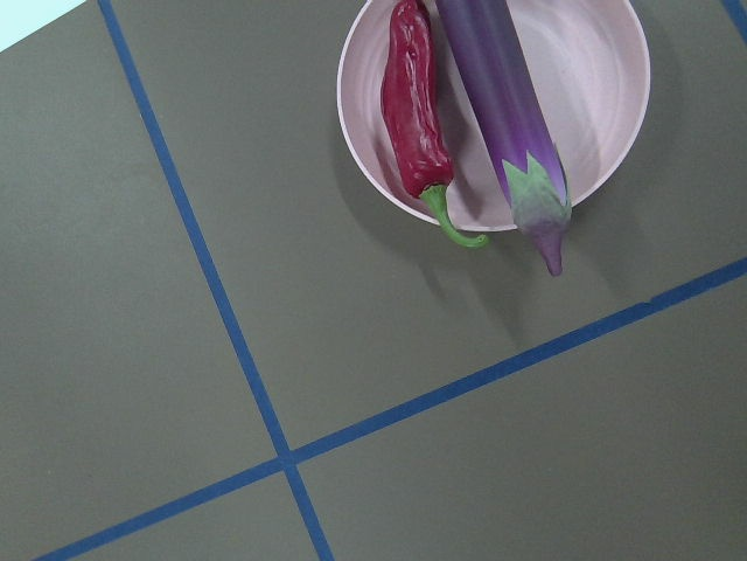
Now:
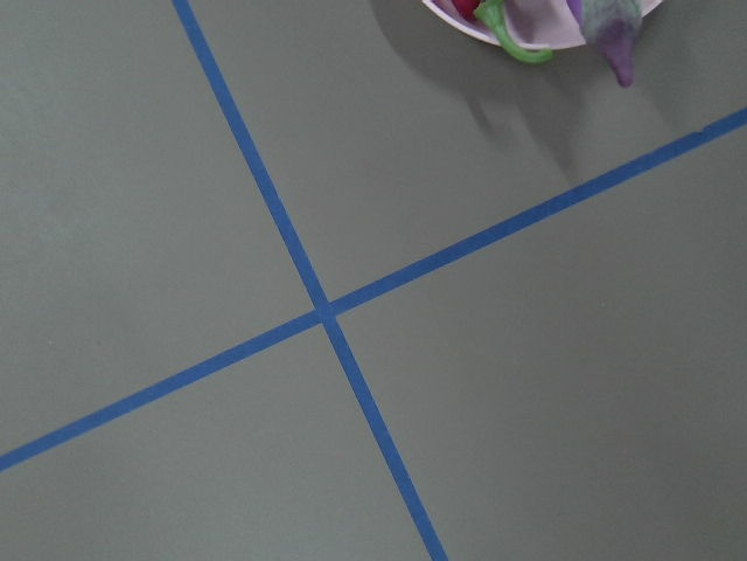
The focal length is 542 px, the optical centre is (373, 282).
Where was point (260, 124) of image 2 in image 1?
[235, 282]
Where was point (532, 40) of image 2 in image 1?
[479, 216]
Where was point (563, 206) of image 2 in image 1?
[512, 370]
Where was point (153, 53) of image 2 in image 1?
[146, 216]
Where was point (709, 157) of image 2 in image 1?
[657, 328]
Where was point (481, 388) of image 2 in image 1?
[431, 545]
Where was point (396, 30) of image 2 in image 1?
[357, 201]
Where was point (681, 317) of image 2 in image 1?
[630, 487]
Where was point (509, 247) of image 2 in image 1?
[460, 407]
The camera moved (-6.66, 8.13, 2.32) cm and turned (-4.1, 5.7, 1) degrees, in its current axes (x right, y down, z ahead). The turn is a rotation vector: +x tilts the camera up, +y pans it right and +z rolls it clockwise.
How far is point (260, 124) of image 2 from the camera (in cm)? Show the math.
Same point in image 1: (235, 282)
Lens distortion: small
Without the rotation = (235, 282) rotated by (4.1, -5.7, -1) degrees = (175, 245)
Parallax in y = 245 − 124 = 121 px
Pixels from centre = 245 − 282 = -37 px
Depth = (focal length × move down − pixels from centre × move ahead) ÷ parallax = (542 × 8.13 − (-37) × 2.32) ÷ 121 = (4406.46 − (-85.84)) ÷ 121 = 4492.3 ÷ 121 = 37.1 cm
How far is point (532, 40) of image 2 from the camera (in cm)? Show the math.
Same point in image 1: (479, 216)
Lens distortion: small
Without the rotation = (479, 216) rotated by (4.1, -5.7, -1) degrees = (423, 176)
Parallax in y = 176 − 40 = 136 px
Pixels from centre = 176 − 282 = -106 px
Depth = (focal length × move down − pixels from centre × move ahead) ÷ parallax = (542 × 8.13 − (-106) × 2.32) ÷ 136 = (4406.46 − (-245.92)) ÷ 136 = 4652.38 ÷ 136 = 34.2 cm
